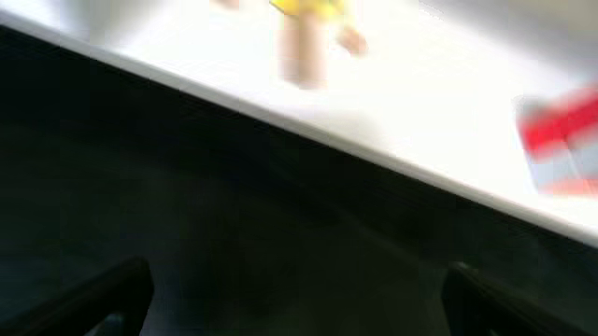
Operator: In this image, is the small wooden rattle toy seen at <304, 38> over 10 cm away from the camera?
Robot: Yep
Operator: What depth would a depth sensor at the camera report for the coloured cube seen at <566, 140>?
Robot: 18.0 cm
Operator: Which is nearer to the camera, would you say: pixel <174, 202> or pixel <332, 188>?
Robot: Pixel <174, 202>
